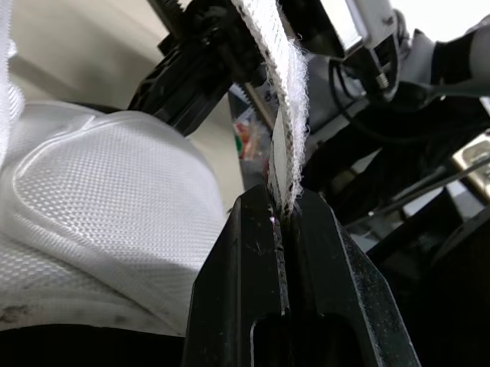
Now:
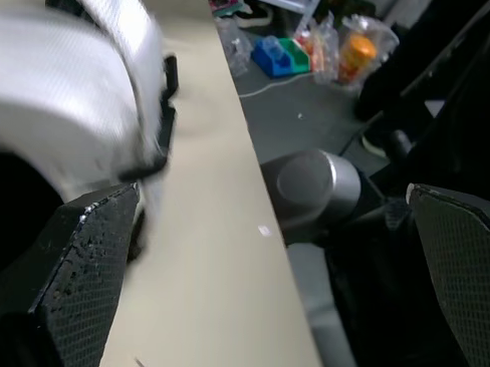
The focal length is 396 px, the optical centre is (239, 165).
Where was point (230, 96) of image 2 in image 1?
hidden
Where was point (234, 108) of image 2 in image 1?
hidden
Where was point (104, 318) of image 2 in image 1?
on the gripper
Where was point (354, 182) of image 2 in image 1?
hidden
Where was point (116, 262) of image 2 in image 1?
on the gripper
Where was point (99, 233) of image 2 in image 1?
on the gripper
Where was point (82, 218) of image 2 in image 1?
on the gripper
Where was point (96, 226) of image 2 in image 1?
on the gripper
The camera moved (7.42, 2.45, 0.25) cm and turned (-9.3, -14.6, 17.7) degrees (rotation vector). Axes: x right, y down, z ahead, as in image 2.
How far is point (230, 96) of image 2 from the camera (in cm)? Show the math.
Same point in image 1: hidden, so can't triangulate
Depth by eye ≈ 25.9 cm
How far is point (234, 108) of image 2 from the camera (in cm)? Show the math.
Same point in image 1: hidden, so can't triangulate
Depth by eye ≈ 25.2 cm
